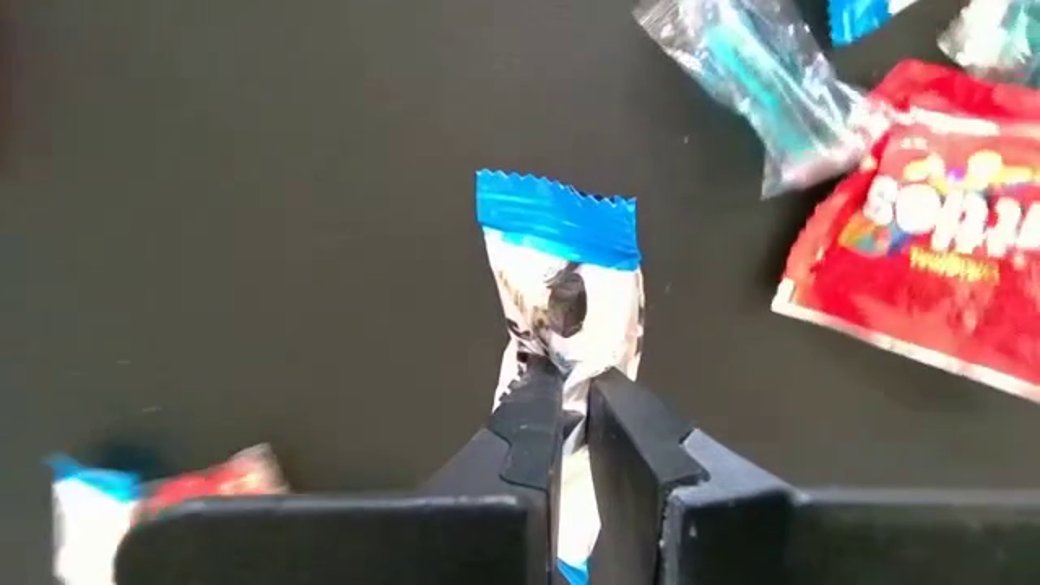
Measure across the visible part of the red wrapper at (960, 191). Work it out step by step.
Actual size ~ 7.1 cm
Edge pixels: (904, 355), (997, 85)
Apparent size = sqrt((997 - 904)**2 + (355 - 85)**2) = 286 px
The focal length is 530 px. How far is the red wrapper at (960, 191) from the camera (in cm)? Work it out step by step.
Distance = focal length * actual size / apparent size = 530 * 7.1 / 286 = 13.2 cm
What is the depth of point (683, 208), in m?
0.153
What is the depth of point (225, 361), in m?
0.189
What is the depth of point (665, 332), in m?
0.163
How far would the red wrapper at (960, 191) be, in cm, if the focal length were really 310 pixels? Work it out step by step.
Distance = focal length * actual size / apparent size = 310 * 7.1 / 286 = 7.7 cm
